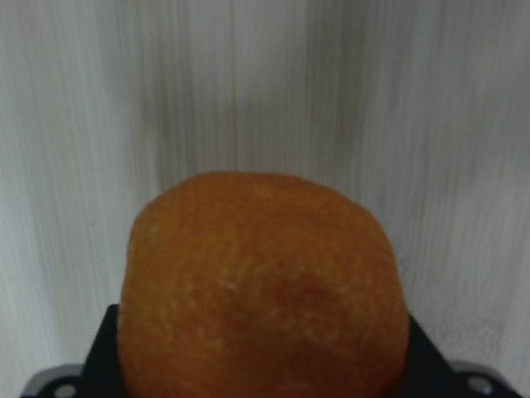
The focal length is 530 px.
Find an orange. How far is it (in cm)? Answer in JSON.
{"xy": [261, 298], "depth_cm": 11.6}
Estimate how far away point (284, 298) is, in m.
0.117
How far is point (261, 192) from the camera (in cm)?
14.0
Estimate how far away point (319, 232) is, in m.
0.128
